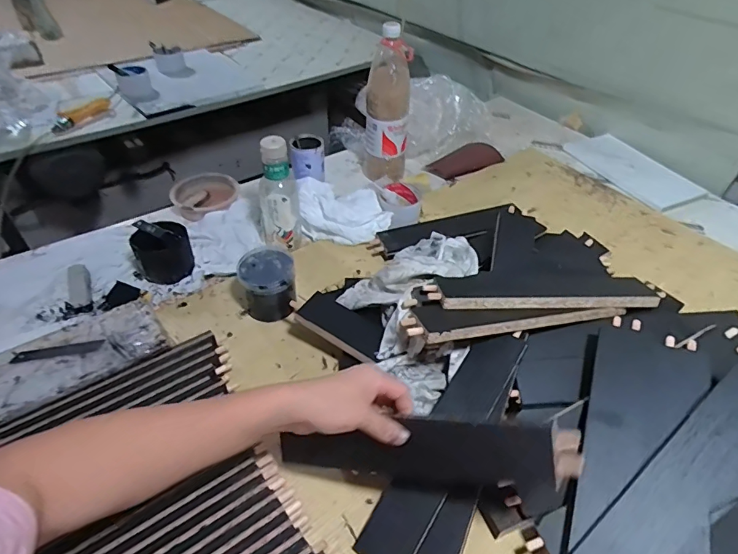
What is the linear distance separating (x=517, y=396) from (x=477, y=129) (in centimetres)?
75.9

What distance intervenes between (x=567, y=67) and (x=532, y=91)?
13.0 cm

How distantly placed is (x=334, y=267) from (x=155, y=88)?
894mm

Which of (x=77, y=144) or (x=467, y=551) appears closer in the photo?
(x=467, y=551)

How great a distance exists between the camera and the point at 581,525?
43.1cm

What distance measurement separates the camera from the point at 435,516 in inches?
18.56

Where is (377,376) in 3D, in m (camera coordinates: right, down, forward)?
(0.009, 0.097, 0.455)

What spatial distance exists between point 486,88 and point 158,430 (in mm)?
1444

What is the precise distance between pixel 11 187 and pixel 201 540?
40.12 inches

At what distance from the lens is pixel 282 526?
1.459 feet

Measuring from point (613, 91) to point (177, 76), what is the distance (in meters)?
1.189

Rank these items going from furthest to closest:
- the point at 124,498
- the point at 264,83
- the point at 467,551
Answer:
the point at 264,83 → the point at 467,551 → the point at 124,498

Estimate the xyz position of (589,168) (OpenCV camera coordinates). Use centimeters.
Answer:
(51.5, -25.3, 108.1)

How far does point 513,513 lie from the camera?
1.602ft

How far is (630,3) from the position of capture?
3.485 feet

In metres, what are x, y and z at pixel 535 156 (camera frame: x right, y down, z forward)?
(0.395, -0.286, 1.102)

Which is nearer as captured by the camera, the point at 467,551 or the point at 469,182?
the point at 467,551

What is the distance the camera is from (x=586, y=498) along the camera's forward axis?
0.444 m

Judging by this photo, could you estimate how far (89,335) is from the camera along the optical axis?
1.883 ft

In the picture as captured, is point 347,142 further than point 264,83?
No

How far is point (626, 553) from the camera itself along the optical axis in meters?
0.403

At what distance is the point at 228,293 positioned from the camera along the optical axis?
0.727 meters

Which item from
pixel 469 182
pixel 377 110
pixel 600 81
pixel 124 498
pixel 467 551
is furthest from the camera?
pixel 600 81
